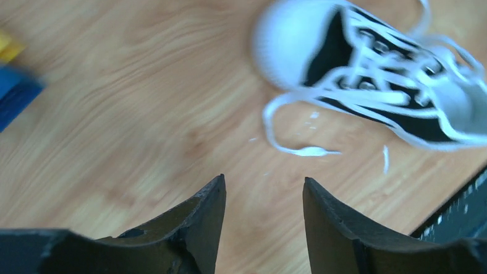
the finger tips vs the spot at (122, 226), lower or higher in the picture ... higher
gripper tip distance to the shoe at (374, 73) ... 13.9 cm
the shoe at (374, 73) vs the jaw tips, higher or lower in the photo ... higher
